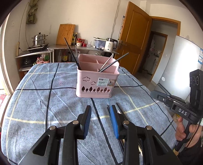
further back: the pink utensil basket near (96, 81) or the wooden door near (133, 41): the wooden door
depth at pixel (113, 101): 30.3 centimeters
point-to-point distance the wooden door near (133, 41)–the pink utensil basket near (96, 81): 157.6 centimeters
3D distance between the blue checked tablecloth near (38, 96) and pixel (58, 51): 128.9 centimeters
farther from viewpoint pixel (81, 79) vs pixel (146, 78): pixel (146, 78)
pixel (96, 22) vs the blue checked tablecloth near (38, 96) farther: pixel (96, 22)
